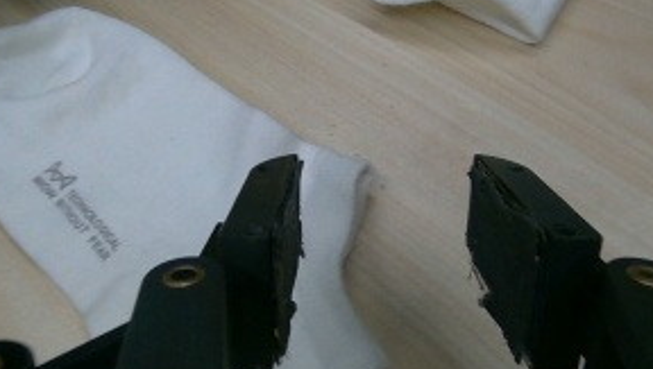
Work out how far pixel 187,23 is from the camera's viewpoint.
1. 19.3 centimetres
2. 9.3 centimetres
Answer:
1
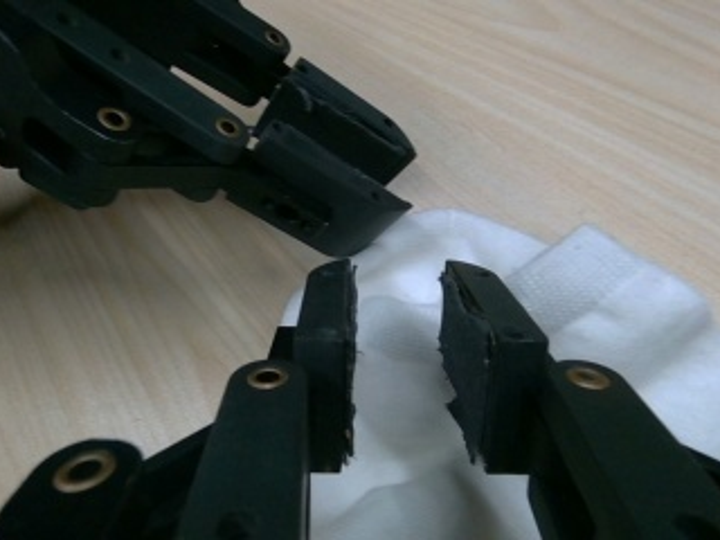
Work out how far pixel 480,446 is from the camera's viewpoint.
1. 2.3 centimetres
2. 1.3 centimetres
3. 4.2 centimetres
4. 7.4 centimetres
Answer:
4
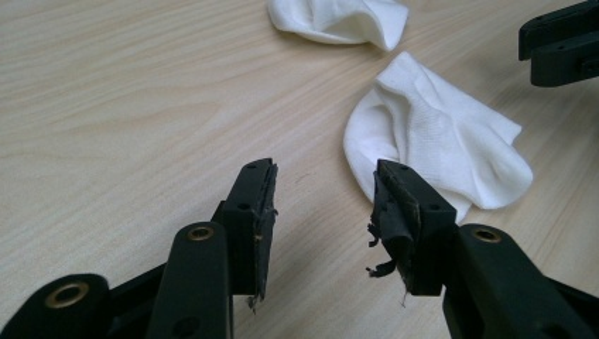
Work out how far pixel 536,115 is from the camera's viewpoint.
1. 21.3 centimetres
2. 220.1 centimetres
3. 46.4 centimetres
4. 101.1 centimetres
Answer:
1
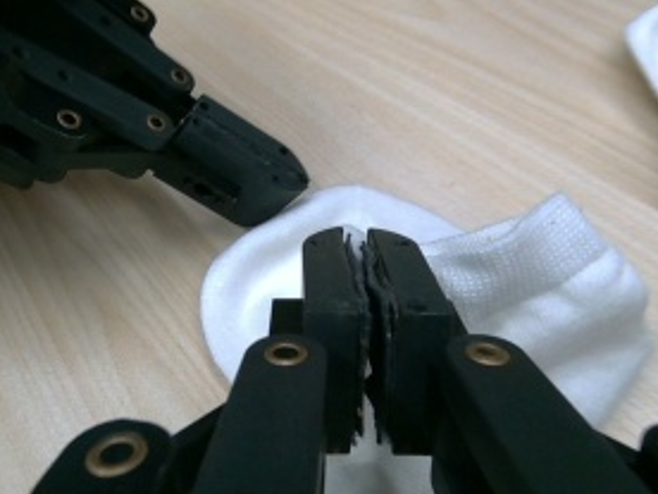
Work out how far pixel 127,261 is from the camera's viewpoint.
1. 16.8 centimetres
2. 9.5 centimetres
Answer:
1
